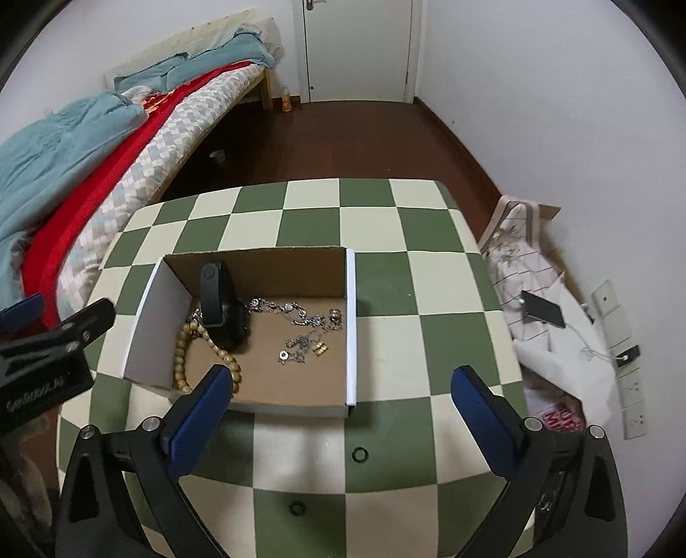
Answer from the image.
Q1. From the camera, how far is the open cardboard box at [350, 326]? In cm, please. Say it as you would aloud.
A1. Sixteen centimetres.

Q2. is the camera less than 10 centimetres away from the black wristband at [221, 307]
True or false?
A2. False.

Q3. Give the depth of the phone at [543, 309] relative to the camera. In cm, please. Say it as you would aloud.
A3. Fifty centimetres.

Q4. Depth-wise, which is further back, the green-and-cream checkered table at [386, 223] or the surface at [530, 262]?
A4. The surface at [530, 262].

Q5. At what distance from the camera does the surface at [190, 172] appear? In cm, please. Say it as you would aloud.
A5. One hundred nineteen centimetres.

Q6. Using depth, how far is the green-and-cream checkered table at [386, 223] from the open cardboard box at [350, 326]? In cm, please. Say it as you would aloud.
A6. Nineteen centimetres.

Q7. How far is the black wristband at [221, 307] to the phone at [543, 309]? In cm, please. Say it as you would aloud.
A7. Sixty-six centimetres.

